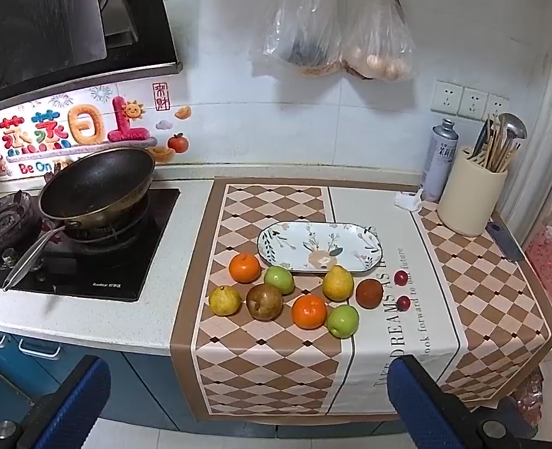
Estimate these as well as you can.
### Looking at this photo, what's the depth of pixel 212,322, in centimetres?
60.9 centimetres

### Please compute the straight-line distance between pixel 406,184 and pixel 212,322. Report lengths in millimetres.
731 millimetres

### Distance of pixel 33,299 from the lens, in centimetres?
62.1 centimetres

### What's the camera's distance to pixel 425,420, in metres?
0.082 metres

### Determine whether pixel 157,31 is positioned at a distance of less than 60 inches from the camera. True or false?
true

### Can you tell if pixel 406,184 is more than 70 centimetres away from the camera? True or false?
true

